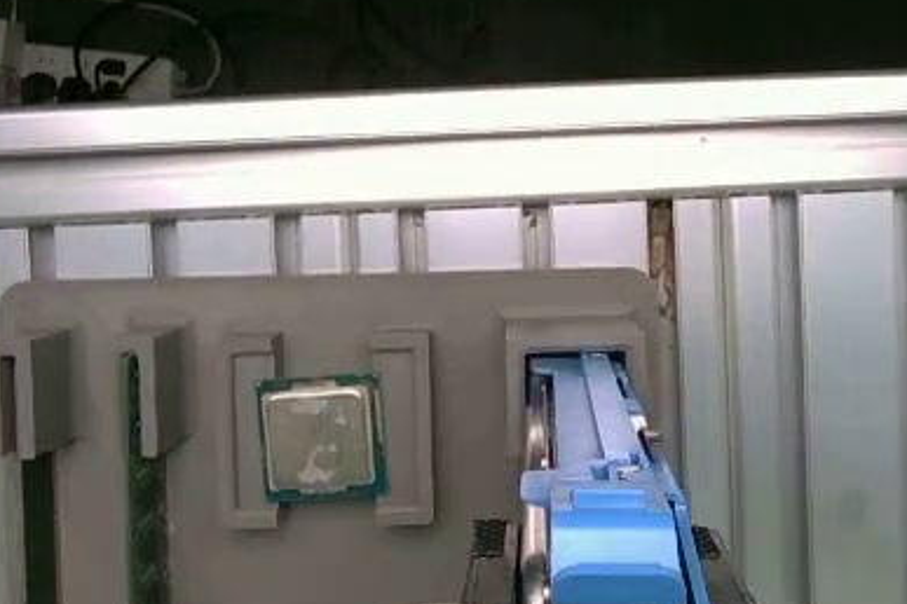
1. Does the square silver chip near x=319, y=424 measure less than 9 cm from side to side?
Yes.
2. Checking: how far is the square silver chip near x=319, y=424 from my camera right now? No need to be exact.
28 cm.
